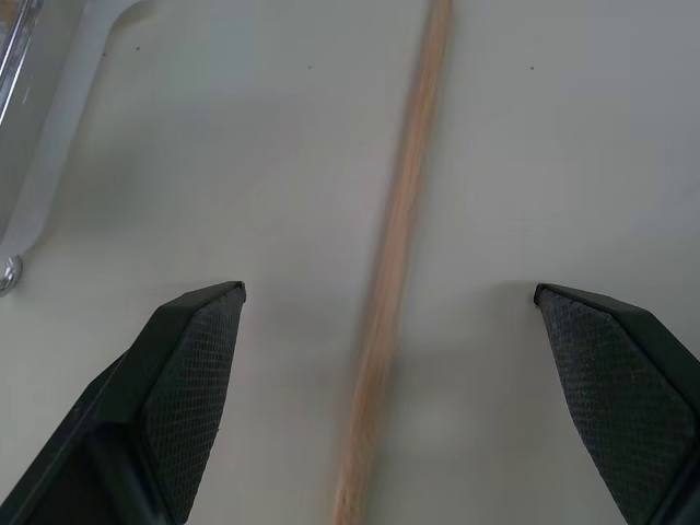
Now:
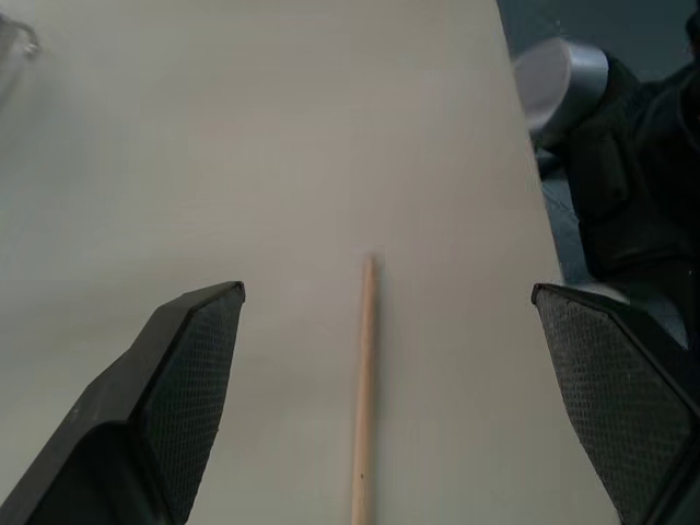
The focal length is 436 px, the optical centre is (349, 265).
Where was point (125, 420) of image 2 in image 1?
on the gripper
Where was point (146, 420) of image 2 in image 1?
on the gripper
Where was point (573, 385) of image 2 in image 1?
on the gripper
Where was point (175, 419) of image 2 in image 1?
on the gripper
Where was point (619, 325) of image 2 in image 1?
on the gripper
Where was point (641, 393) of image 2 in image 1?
on the gripper
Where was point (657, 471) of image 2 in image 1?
on the gripper
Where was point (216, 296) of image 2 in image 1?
on the gripper
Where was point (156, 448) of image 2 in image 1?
on the gripper
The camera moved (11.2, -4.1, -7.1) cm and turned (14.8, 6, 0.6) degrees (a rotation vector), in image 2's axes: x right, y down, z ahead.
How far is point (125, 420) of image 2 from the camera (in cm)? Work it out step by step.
Match in image 1: it moves with the camera, so can't triangulate
Depth by eye ≈ 5.6 cm
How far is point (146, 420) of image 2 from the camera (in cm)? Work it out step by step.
Match in image 1: it moves with the camera, so can't triangulate
Depth by eye ≈ 5.8 cm
